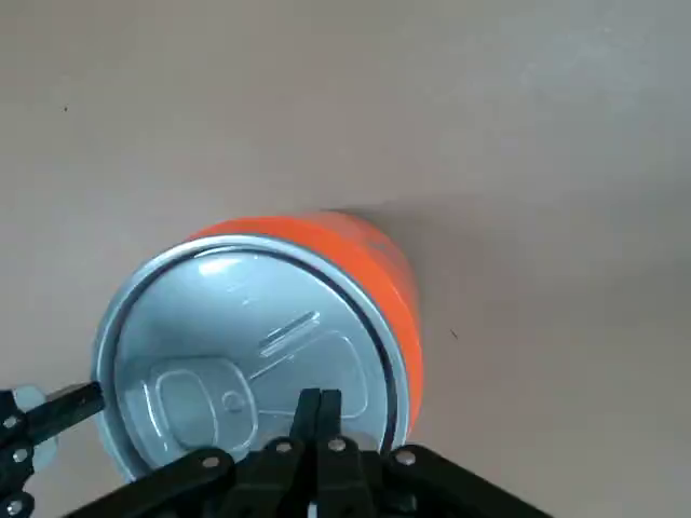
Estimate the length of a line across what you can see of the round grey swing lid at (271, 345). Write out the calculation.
Actual size ≈ 14.8 cm
Endpoints: (94, 366), (390, 332)
Size in the image = √((390 - 94)² + (366 - 332)²) = 298 px
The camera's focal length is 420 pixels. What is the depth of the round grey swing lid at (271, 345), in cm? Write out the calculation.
Distance = focal length · actual size / size in the image = 420 · 14.8 / 298 = 20.9 cm
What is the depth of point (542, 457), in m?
0.398
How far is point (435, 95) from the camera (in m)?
0.373
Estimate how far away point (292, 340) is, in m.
0.197
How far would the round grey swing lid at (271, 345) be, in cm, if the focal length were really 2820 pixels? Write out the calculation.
Distance = focal length · actual size / size in the image = 2820 · 14.8 / 298 = 140.1 cm
